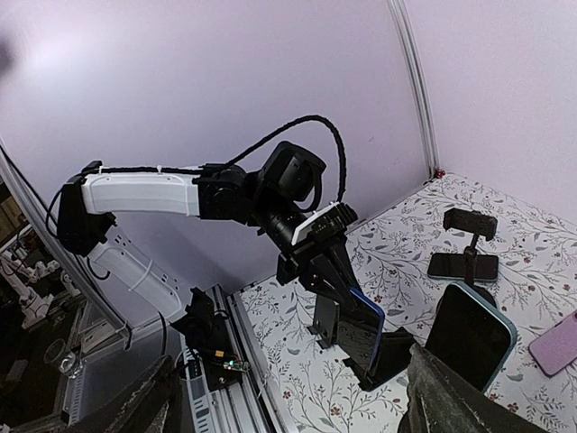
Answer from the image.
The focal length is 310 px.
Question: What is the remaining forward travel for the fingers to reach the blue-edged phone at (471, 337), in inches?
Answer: 2.4 in

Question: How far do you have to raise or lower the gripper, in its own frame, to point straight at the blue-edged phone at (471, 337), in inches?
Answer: down by 2.7 in

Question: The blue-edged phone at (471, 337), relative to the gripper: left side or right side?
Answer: right

